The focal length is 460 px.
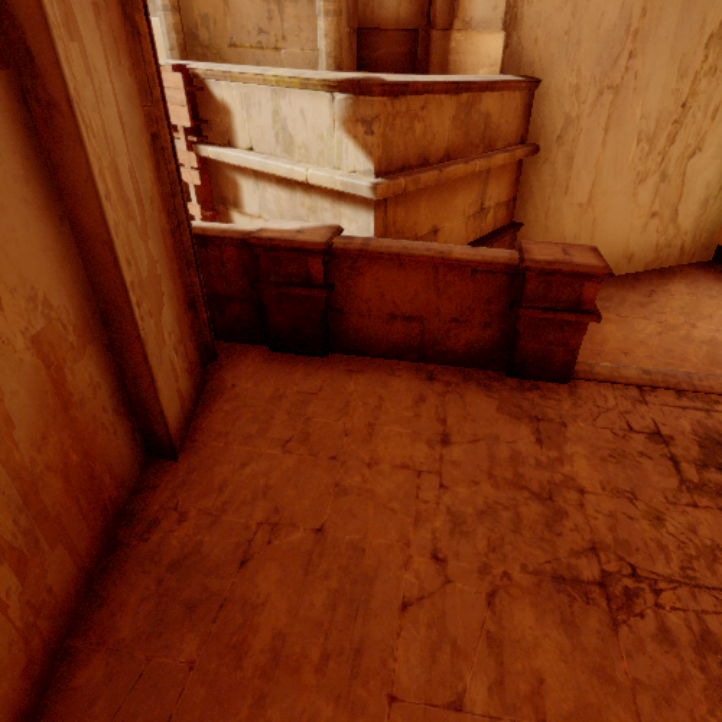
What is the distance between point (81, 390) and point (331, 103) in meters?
3.61

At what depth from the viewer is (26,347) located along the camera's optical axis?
2.27 metres

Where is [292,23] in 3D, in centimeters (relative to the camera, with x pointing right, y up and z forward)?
(-94, 476, 643)

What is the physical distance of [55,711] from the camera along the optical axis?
229 centimetres

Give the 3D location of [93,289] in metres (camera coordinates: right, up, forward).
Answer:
(-1.55, 0.43, 2.84)

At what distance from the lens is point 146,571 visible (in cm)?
284

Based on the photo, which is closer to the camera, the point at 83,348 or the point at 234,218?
the point at 83,348

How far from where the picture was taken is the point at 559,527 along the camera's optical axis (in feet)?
9.78

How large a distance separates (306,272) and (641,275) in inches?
278

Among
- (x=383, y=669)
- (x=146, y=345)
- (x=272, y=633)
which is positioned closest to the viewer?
(x=383, y=669)

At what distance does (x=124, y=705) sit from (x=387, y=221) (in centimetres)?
445

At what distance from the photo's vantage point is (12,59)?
2.19 m

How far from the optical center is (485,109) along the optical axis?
574 centimetres

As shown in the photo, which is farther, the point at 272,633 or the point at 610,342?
the point at 610,342

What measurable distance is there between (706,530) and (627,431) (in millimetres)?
963

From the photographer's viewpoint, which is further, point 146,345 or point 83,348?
point 146,345

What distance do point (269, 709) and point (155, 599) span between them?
0.89 metres

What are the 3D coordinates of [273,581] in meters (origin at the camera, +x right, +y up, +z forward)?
(-0.49, -1.26, 2.76)

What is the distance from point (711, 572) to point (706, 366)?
14.0ft

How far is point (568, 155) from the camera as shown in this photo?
23.2 feet

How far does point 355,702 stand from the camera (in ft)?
7.36

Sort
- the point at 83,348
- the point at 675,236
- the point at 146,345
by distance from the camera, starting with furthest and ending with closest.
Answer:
1. the point at 675,236
2. the point at 146,345
3. the point at 83,348

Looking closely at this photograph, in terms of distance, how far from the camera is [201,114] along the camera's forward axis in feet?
20.2
